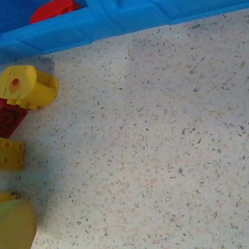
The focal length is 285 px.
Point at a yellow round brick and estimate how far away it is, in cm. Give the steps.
Position in the image: (27, 85)
Edge pixels: (21, 107), (33, 65)
Size in pixels = √((33 - 21)² + (107 - 65)²) = 44 px
Actual size ≈ 4.8 cm
Distance = focal length × actual size / size in pixels = 285 × 4.8 / 44 = 31.1 cm
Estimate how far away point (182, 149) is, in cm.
23.2
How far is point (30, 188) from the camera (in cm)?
29.6
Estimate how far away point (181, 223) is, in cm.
21.7
